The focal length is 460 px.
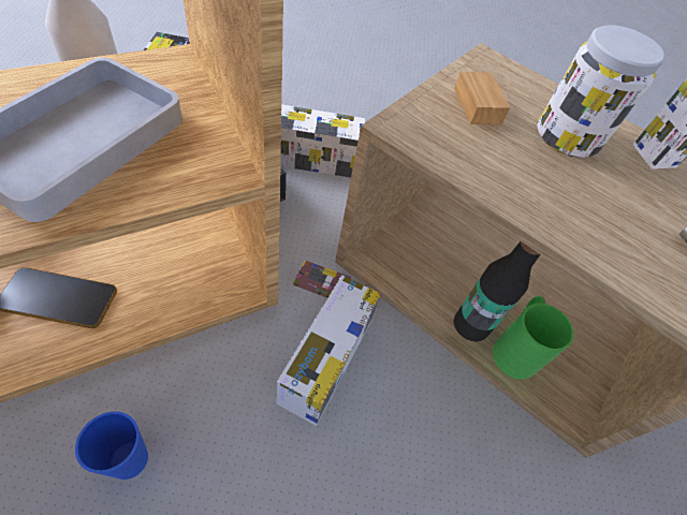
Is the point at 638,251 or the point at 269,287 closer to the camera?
the point at 638,251

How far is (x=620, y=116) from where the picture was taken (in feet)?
1.716

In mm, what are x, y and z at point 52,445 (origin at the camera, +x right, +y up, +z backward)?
(-367, -237, -581)

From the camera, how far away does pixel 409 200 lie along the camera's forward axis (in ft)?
2.860

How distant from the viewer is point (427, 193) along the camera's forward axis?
2.950ft

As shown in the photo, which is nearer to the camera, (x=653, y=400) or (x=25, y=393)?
(x=653, y=400)

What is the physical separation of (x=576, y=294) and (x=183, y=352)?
65.6cm

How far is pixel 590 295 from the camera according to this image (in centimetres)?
80.4

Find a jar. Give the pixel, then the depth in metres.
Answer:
[599, 90], 0.500 metres

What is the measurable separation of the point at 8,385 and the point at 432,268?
2.089 feet

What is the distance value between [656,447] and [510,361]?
0.250 meters

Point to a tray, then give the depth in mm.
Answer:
(76, 132), 516 mm

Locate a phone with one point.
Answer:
(57, 297)

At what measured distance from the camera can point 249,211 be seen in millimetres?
626

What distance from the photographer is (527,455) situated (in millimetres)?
647

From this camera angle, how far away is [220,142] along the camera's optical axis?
0.539 metres

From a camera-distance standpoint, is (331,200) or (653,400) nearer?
(653,400)

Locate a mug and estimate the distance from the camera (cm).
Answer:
[523, 349], 63.8 cm

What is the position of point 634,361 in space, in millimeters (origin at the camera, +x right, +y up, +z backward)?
(439, -156, -695)

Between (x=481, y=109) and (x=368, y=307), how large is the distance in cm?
29.7

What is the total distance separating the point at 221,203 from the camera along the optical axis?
1.632 feet
